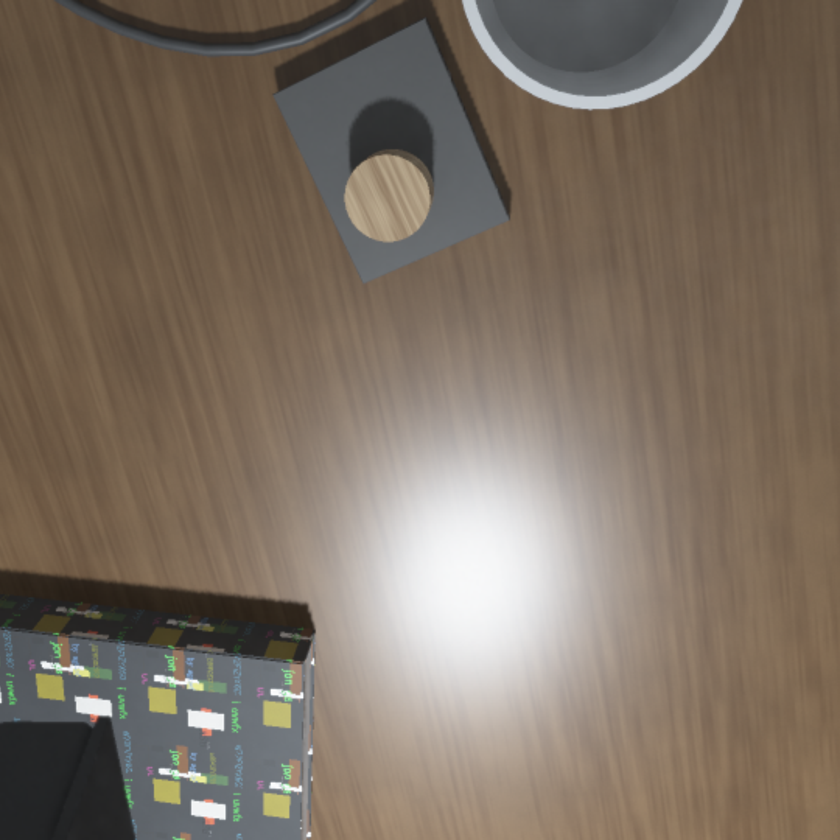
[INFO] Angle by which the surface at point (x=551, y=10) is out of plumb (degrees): 90°
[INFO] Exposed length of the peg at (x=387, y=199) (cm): 2.0 centimetres
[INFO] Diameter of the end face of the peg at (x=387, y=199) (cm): 3.6 centimetres
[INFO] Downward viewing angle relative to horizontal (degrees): 67°
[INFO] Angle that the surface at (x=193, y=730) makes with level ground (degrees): 0°
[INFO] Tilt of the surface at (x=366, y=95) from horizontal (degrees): 0°
